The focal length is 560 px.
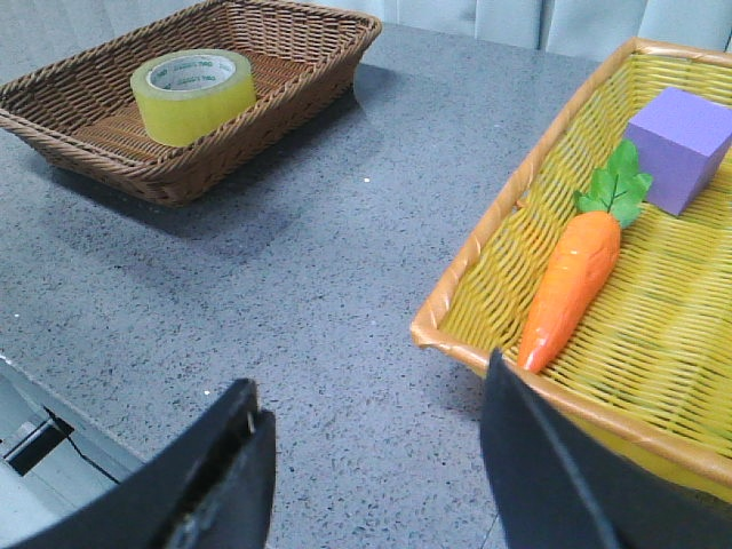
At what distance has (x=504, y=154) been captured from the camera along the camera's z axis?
1.725 ft

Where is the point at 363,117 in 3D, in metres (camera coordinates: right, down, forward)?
(0.001, -0.151, 0.590)

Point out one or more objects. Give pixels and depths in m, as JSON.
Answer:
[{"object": "orange toy carrot", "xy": [569, 287], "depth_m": 0.343}, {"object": "purple block", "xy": [677, 148], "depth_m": 0.395}]

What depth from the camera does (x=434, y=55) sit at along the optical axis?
69.7cm

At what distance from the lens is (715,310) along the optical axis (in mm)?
363

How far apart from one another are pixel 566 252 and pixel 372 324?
0.134 m

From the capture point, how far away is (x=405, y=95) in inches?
24.50

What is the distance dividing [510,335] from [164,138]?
36.9cm

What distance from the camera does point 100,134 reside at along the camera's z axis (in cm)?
56.3

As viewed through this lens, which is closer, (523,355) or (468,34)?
(523,355)

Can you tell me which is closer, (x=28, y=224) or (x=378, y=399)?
(x=378, y=399)

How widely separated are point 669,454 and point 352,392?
0.551 ft

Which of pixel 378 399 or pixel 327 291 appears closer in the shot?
pixel 378 399

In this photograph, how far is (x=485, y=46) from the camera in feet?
2.332

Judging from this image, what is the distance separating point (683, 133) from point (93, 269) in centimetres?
44.1

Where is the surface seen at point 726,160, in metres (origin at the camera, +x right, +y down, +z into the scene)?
(0.300, -0.083, 0.467)

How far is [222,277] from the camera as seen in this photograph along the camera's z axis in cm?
41.7

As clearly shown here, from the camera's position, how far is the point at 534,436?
85 mm
